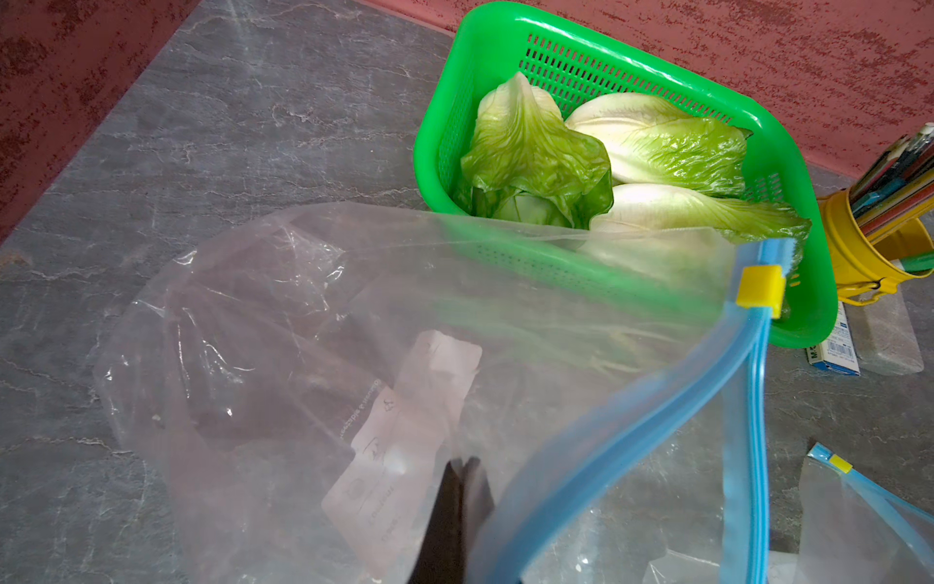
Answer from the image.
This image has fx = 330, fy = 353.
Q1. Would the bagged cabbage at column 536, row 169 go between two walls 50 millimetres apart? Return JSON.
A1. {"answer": false}

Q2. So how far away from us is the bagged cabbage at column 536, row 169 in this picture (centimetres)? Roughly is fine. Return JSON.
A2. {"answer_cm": 25}

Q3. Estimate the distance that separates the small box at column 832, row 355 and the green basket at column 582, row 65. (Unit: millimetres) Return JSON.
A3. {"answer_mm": 410}

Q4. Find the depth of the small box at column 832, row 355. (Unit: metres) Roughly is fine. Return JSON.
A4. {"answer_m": 0.37}

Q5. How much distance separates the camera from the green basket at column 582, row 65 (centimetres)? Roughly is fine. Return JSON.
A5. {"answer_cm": 36}

